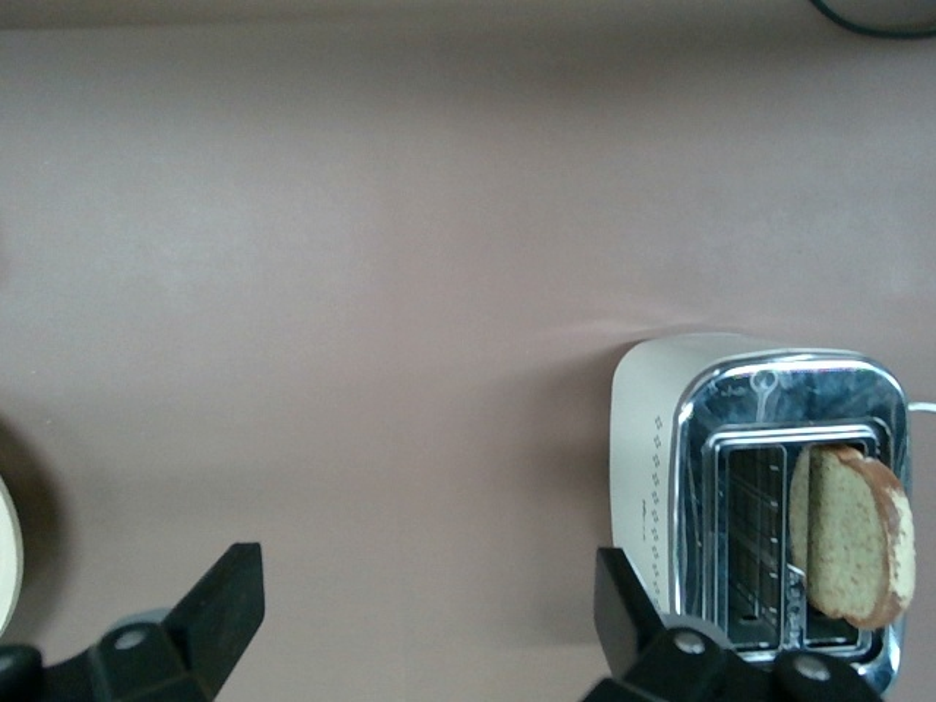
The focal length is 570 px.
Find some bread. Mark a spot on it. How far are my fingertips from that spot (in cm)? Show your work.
Where the fingertips would meet: pixel (434, 559), depth: about 16.4 cm
Bread: pixel (856, 538), depth: about 33.4 cm
Forward = object depth - fingertip depth = 33.4 - 16.4 = 17.0 cm
Right of the fingertips: about 24.0 cm
Down from the fingertips: about 5.1 cm
Straight-line distance = sqrt(forward^2 + right^2 + down^2) = sqrt(17.0^2 + 24.0^2 + 5.1^2) = 29.8 cm
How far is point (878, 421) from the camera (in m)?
0.353
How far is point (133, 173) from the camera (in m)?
0.503
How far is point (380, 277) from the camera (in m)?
0.515
